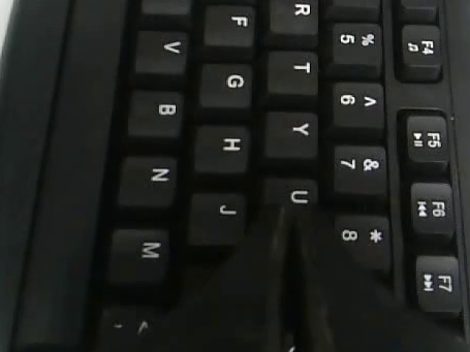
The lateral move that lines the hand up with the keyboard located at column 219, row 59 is 0.020 metres to the left.
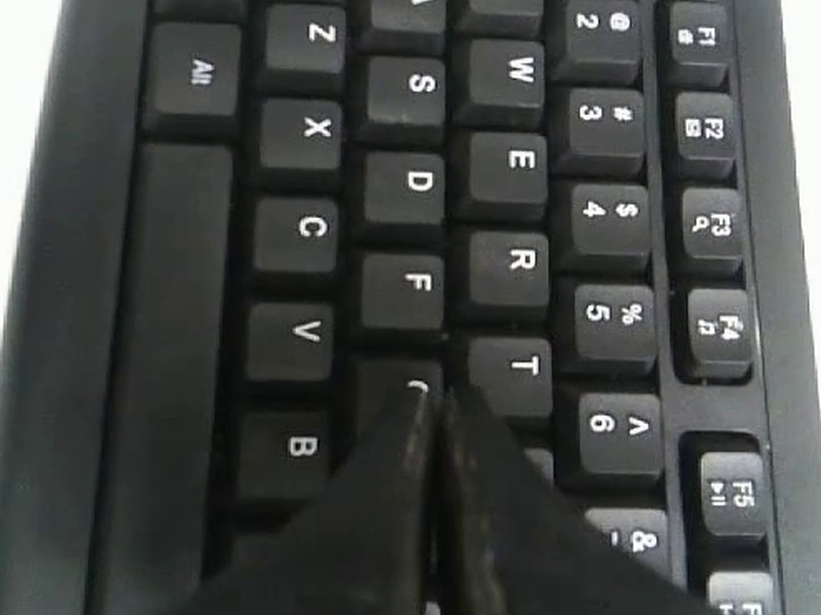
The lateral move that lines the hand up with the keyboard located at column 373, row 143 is 0.011 metres to the left.
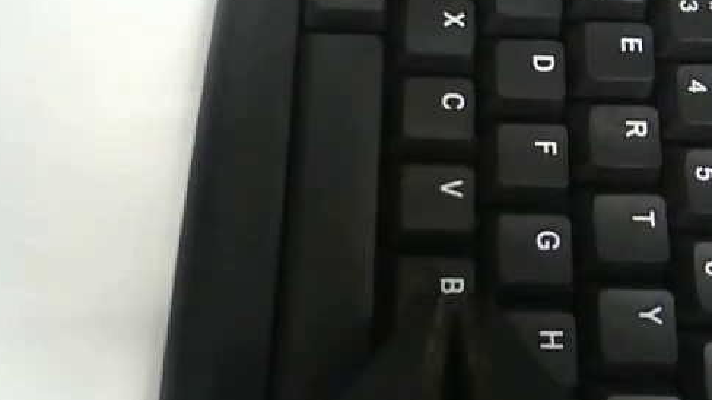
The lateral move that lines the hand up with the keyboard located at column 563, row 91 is 0.024 metres to the right.
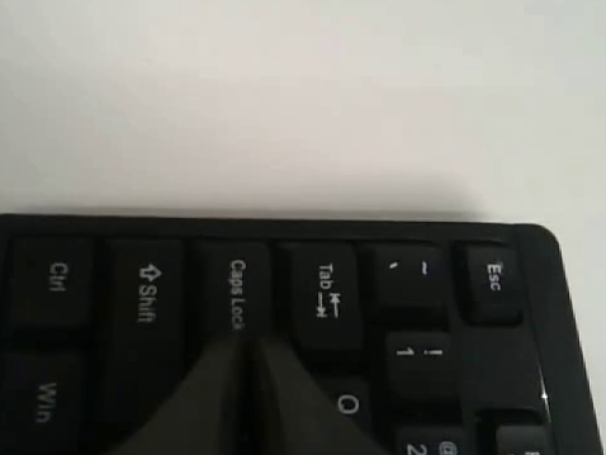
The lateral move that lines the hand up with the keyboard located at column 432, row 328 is 0.040 metres to the right.
